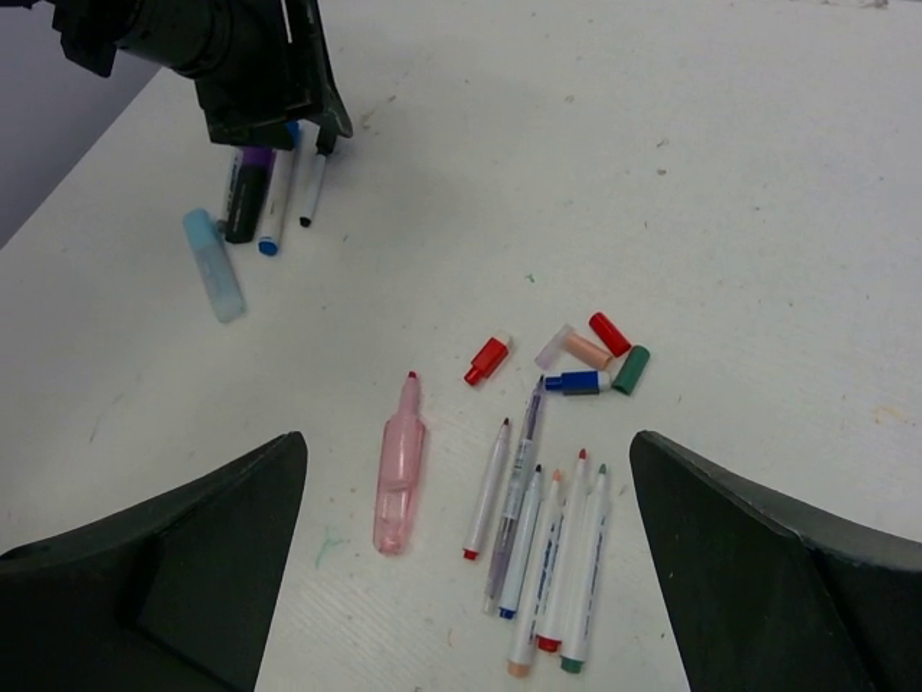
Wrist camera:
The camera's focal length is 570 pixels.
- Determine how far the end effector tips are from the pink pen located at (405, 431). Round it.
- roughly 0.22 metres
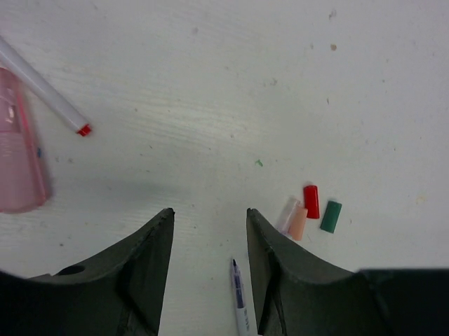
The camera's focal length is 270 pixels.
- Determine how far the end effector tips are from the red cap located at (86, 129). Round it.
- roughly 0.10 metres
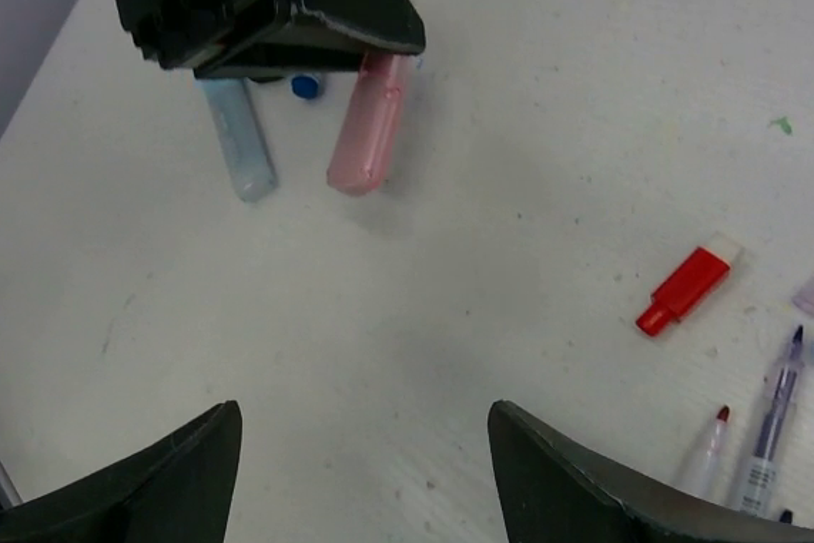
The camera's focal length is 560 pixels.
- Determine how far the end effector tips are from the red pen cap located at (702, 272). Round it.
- roughly 0.13 metres
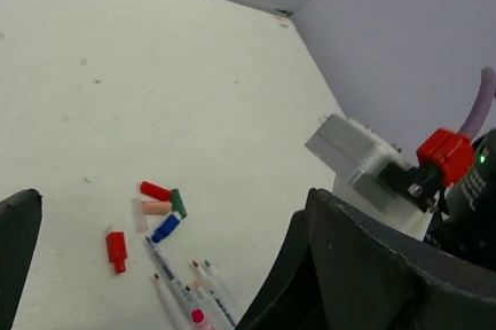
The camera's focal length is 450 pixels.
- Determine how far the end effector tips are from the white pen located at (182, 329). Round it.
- roughly 0.29 metres
